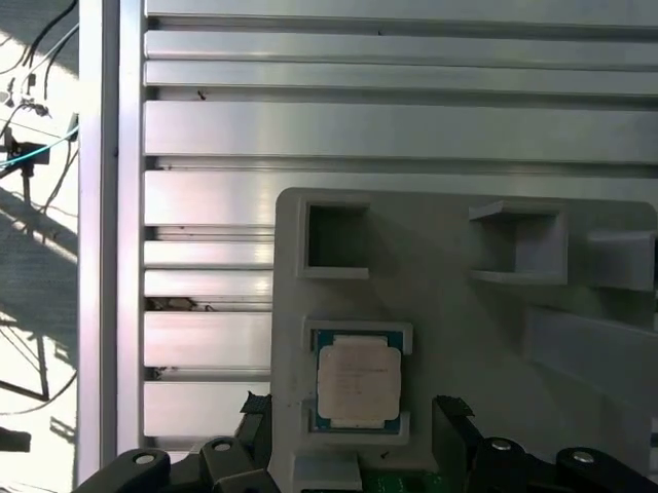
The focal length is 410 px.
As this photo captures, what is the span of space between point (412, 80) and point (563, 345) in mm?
162

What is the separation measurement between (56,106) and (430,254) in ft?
3.81

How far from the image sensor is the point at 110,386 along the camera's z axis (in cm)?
22.8

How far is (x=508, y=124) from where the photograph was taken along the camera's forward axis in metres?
0.23

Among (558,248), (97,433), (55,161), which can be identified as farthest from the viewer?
(55,161)

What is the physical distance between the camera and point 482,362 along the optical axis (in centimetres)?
22.8

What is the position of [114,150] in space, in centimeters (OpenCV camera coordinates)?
(-12.1, -5.8, 23.0)

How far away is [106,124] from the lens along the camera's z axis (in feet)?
0.75

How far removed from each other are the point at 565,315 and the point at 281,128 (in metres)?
0.18

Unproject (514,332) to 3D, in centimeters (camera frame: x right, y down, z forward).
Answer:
(10.6, 4.5, 22.8)

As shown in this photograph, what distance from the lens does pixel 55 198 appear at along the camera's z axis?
3.397 feet

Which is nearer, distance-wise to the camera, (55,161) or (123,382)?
(123,382)

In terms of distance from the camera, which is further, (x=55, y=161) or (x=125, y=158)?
(x=55, y=161)

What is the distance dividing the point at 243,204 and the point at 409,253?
0.10 meters

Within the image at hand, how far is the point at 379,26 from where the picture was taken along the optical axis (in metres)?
0.23

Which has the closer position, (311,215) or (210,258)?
(311,215)

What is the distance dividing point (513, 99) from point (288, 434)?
0.754 ft

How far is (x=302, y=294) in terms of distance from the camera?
224 millimetres

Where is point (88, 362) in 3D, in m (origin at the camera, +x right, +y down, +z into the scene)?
(-0.133, 0.061, 0.226)

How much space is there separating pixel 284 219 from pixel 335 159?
45 millimetres

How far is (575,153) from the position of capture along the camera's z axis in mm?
234

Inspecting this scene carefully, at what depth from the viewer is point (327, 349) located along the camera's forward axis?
0.21 metres

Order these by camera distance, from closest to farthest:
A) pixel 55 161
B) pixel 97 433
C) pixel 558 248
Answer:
pixel 558 248
pixel 97 433
pixel 55 161
